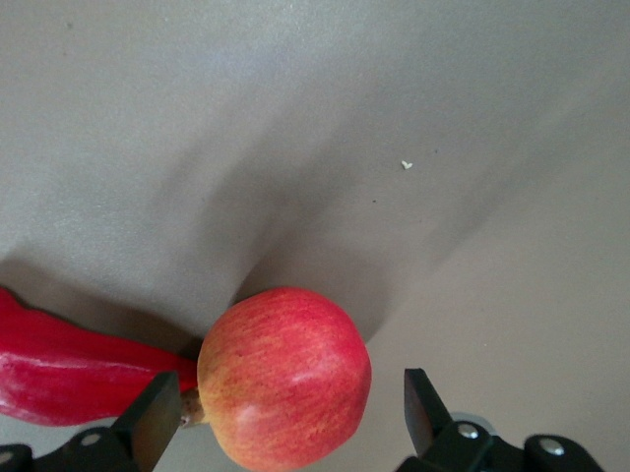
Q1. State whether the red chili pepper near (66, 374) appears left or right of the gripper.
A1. left

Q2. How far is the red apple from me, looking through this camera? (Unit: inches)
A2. approx. 5.9 inches

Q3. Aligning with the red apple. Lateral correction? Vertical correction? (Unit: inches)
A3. 0.1 inches to the left, 0.4 inches up

